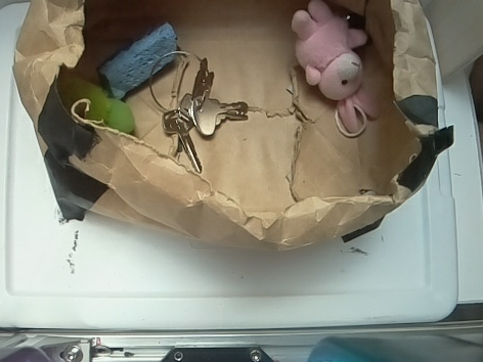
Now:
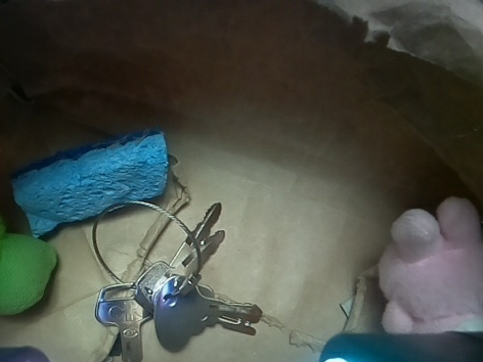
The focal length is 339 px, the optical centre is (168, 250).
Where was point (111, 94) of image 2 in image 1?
[126, 17]
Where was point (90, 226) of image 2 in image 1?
[141, 91]
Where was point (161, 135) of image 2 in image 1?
[167, 23]
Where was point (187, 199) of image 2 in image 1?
[187, 61]
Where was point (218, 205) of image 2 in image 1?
[205, 58]
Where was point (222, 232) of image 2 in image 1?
[212, 72]
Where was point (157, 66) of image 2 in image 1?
out of view
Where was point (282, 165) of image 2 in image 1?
[231, 26]
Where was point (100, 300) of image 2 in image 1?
[162, 126]
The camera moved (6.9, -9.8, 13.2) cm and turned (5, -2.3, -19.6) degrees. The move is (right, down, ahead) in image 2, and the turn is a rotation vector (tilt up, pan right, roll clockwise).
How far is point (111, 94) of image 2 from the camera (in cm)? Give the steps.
In image 1: (126, 17)
Lens distortion: too large to triangulate
Estimated depth: about 16.4 cm
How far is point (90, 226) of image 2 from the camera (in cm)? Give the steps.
In image 1: (141, 91)
Lens distortion: small
With the camera's turn undone = (141, 91) rotated by (-5, 2.3, 19.6) degrees = (203, 128)
Shift in x = 203 - 90 = 113 px
Pixels from centre = 203 - 168 = 35 px
Depth = (focal length * move right - pixels from centre * move ahead) / shift = (339 * 6.9 - 35 * 13.2) / 113 = (2339.1 - 462) / 113 = 1877.1 / 113 = 16.6 cm
